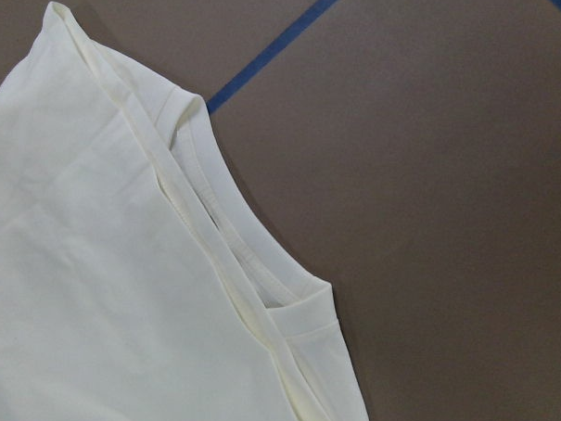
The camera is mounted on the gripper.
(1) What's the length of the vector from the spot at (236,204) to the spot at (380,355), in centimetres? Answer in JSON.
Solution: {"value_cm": 13.6}
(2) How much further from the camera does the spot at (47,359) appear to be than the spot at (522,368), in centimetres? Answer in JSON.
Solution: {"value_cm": 12.0}
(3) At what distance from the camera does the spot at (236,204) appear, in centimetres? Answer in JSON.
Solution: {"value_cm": 30.0}
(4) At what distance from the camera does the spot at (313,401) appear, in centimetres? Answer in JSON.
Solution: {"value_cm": 27.4}
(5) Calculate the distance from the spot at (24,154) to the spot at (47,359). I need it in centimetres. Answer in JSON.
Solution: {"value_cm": 17.7}
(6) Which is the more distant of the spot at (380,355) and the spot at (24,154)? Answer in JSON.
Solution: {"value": "spot at (24,154)"}
